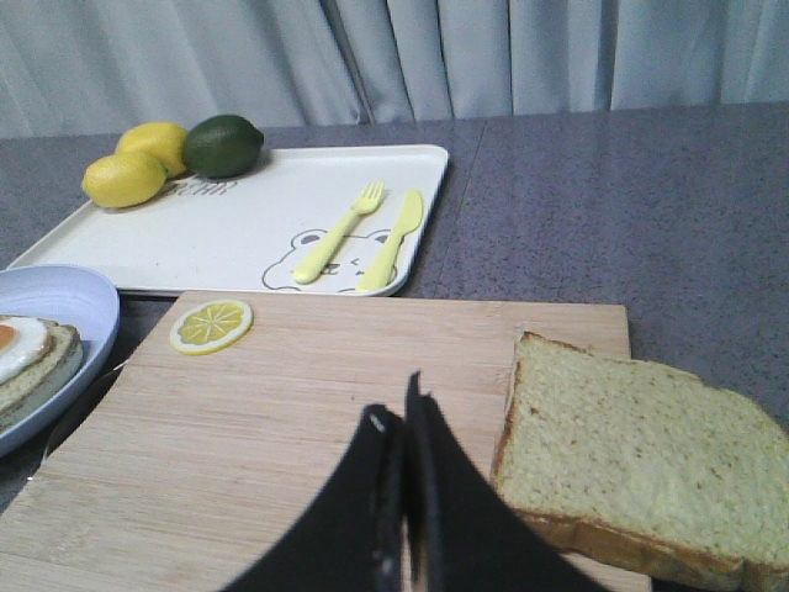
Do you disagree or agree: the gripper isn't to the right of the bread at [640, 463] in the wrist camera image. agree
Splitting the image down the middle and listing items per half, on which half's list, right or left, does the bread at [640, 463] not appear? left
